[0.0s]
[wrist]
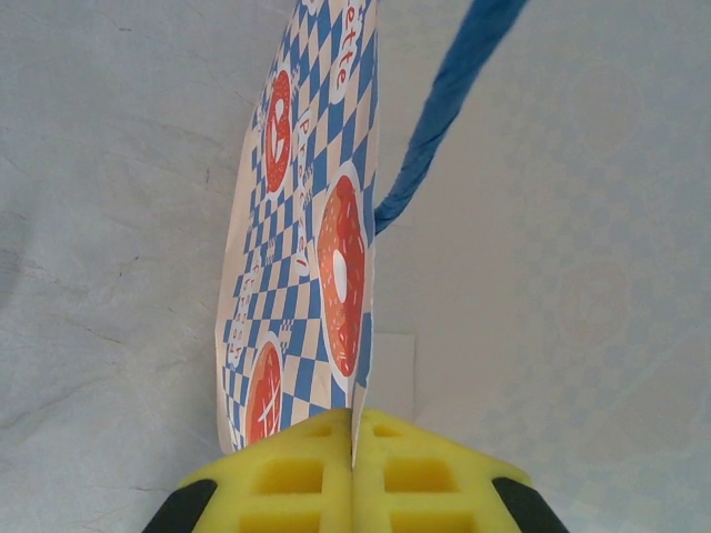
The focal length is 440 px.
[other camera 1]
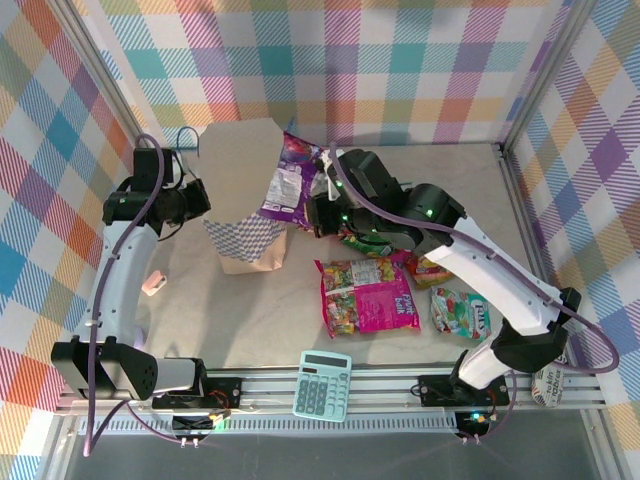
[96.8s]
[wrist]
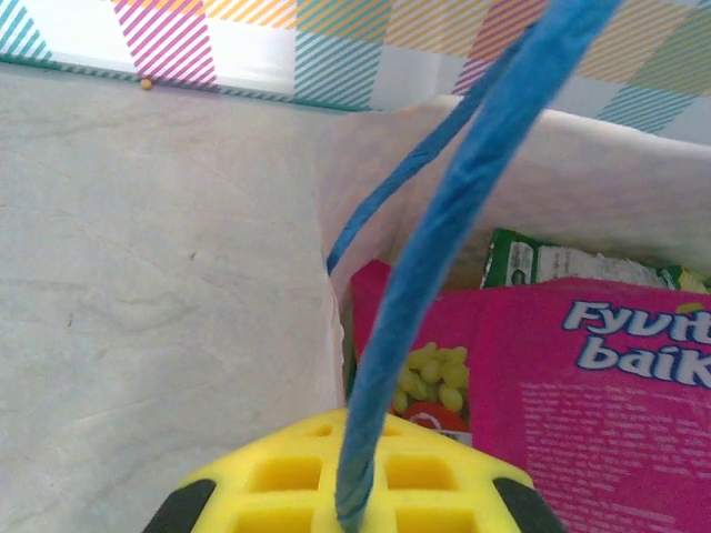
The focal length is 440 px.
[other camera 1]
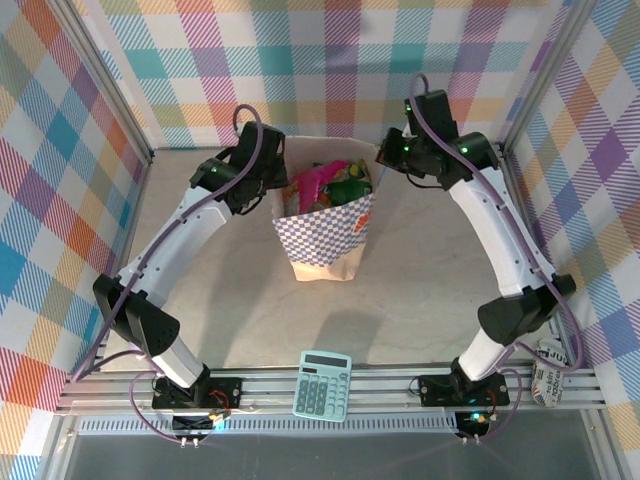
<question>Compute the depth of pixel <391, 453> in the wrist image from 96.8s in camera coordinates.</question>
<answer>7.0 centimetres</answer>
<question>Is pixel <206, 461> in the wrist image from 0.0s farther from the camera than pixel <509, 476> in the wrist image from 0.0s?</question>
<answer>yep</answer>
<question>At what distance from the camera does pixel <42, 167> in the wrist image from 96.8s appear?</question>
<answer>42.1 centimetres</answer>
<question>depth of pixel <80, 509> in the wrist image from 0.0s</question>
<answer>28.2 centimetres</answer>
